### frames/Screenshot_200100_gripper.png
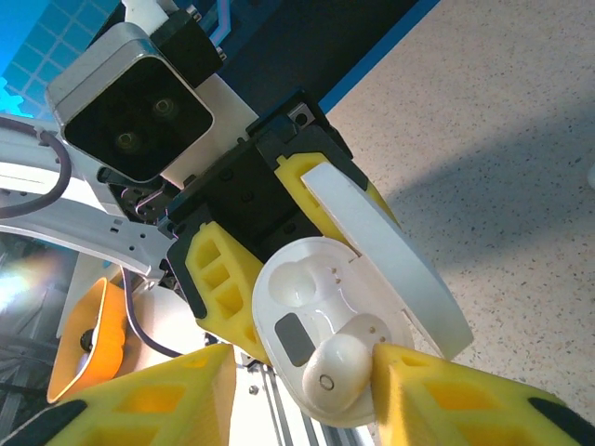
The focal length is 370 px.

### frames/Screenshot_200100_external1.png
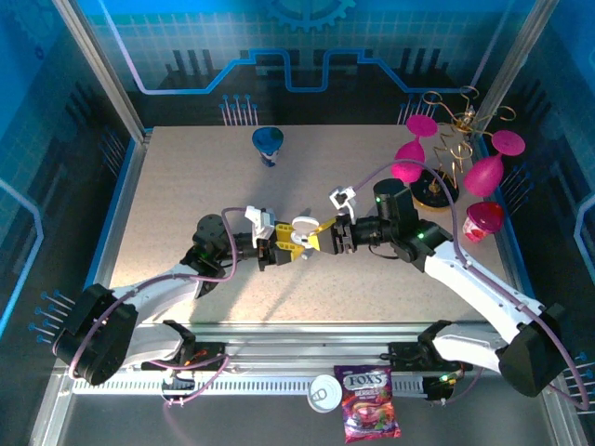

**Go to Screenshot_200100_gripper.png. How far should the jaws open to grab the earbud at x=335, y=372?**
Approx. 2.0 centimeters.

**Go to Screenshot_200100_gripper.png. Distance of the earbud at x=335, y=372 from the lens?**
Approx. 8.8 centimeters.

